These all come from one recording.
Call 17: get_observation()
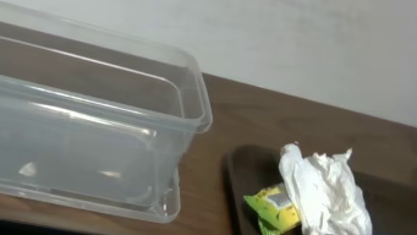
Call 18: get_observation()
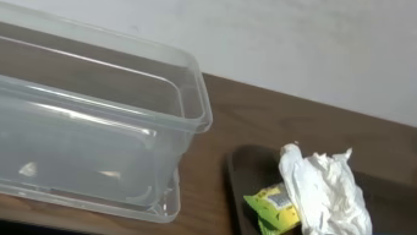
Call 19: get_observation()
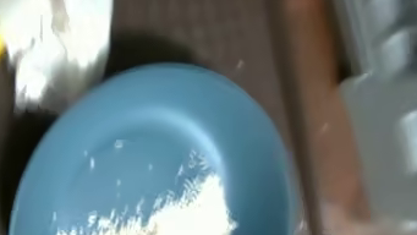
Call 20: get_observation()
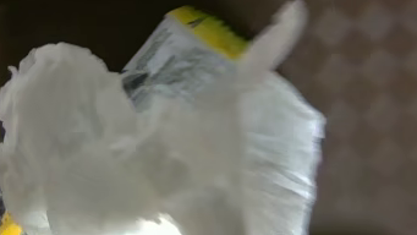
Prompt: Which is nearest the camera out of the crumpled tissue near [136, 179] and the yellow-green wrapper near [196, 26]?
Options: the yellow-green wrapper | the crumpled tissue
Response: the crumpled tissue

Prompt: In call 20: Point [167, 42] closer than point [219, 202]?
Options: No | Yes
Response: No

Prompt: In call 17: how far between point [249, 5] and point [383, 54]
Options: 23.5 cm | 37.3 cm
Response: 23.5 cm

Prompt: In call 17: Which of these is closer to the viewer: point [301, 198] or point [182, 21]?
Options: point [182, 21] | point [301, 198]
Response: point [301, 198]

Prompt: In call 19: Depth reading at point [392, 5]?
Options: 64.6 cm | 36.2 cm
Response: 36.2 cm

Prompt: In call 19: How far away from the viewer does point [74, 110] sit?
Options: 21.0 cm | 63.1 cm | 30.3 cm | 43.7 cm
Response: 21.0 cm

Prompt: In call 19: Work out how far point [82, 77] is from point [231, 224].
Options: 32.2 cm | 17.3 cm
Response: 17.3 cm

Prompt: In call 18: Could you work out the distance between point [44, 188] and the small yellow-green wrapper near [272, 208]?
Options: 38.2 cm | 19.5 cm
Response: 19.5 cm

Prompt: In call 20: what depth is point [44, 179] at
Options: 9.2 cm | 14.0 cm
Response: 9.2 cm

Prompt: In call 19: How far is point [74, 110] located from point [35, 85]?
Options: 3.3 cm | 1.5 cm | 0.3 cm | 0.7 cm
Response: 3.3 cm

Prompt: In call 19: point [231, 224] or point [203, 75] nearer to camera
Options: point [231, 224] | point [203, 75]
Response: point [203, 75]

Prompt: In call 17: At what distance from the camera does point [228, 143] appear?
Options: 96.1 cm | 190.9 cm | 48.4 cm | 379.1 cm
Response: 48.4 cm

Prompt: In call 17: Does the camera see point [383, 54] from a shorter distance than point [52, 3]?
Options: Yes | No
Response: No

